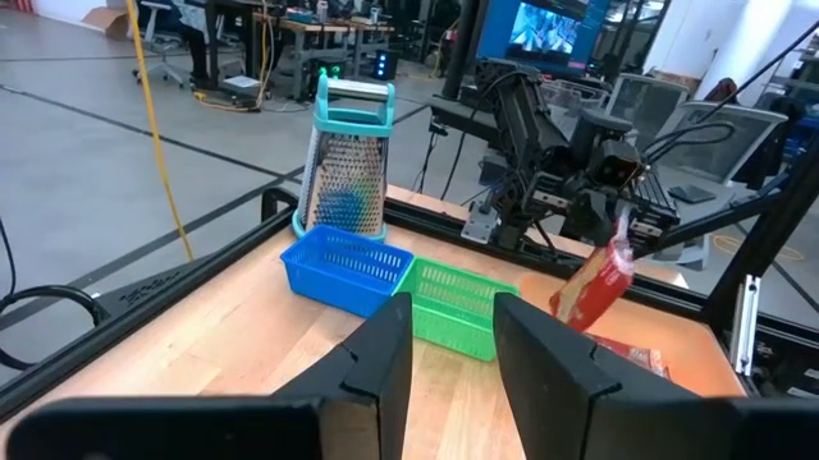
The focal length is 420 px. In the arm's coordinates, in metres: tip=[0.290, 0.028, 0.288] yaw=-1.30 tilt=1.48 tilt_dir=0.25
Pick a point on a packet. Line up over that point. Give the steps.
Packet: pixel (591, 288)
Where the gripper would land: below the image
Gap right in the image ≈ 0.199 m
Gap up in the image ≈ 0.262 m
Image right, in the arm's axes = (cos(yaw), sin(yaw)) = (cos(-1.30), sin(-1.30)) = (0.267, -0.964)
Image up, in the arm's axes = (-sin(yaw), cos(yaw)) = (0.964, 0.267)
Move = gap right × image right + gap up × image up = 0.199 × (0.267, -0.964) + 0.262 × (0.964, 0.267) = (0.306, -0.122) m
Goal = tip + move = (0.290, 0.028) + (0.306, -0.122) = (0.596, -0.094) m
Length of the move = √(0.306² + (-0.122)²) = 0.329 m
Lined up before moving (within 0.02 m)? 0.329 ≥ 0.02, so no
